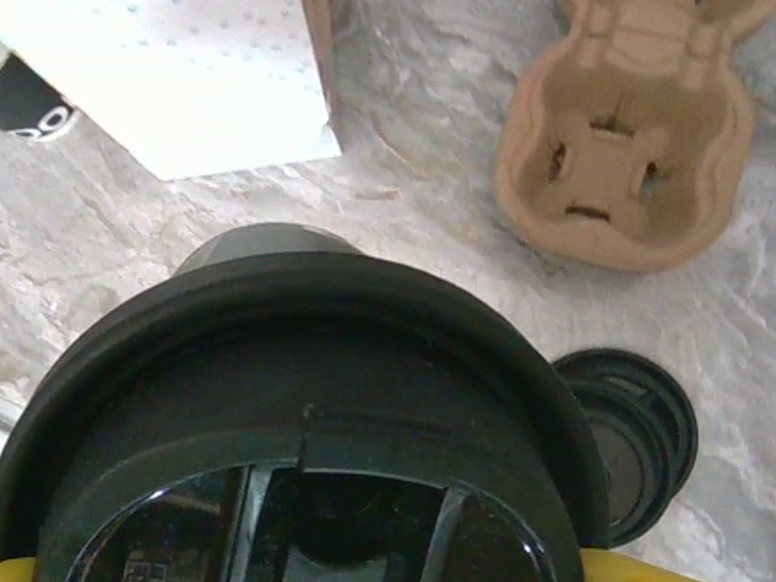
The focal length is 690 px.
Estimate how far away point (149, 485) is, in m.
0.07
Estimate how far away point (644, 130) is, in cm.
35.2
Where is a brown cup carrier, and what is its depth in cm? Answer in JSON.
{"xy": [630, 124], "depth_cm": 35.1}
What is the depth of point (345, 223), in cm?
39.8
